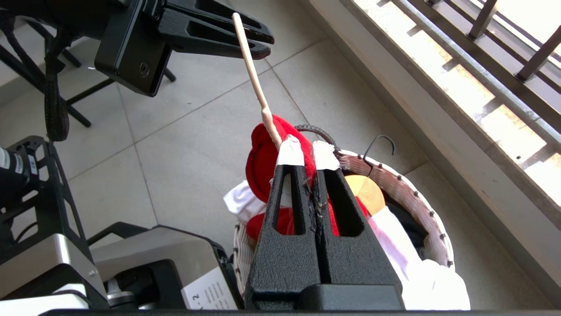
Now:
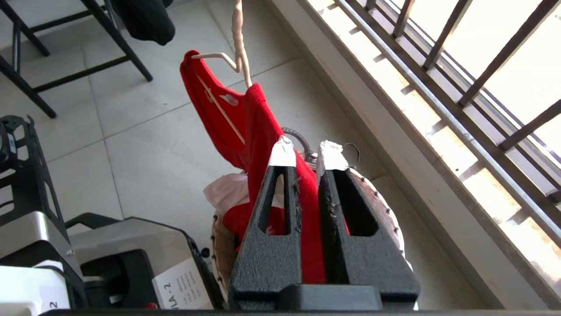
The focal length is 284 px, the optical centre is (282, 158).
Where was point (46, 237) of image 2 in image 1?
[67, 259]
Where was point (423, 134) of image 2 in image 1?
[472, 117]
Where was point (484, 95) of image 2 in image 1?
[553, 62]
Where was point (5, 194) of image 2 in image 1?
[29, 215]
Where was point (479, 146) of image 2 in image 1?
[548, 126]
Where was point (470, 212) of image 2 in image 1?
[538, 207]
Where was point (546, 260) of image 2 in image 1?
out of view
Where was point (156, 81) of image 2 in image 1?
[179, 81]
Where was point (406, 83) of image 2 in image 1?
[449, 57]
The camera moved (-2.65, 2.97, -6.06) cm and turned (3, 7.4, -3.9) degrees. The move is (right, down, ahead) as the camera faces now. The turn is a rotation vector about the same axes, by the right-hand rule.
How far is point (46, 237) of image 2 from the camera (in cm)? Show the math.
Match in image 1: (67, 259)
Lens distortion: small
With the camera's turn undone = (67, 259) rotated by (-3, -7.4, 3.9) degrees = (-11, 271)
Parallax in x = -11 - 46 = -57 px
Pixels from centre = -11 - 282 = -293 px
Depth = (focal length * move right - pixels from centre * move ahead) / parallax = (284 * (-2.65) - (-293) * (-6.06)) / (-57) = (-752.6 - 1775.58) / (-57) = -2528.18 / (-57) = 44.4 cm
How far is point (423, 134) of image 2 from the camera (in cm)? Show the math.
Match in image 1: (472, 117)
Lens distortion: small
With the camera's turn undone = (472, 117) rotated by (-3, -7.4, 3.9) degrees = (424, 145)
Parallax in y = 145 - 134 = 11 px
Pixels from centre = 145 - 158 = -13 px
Depth = (focal length * move down - pixels from centre * move ahead) / parallax = (284 * 2.97 - (-13) * (-6.06)) / 11 = (843.48 - 78.78) / 11 = 764.7 / 11 = 69.5 cm
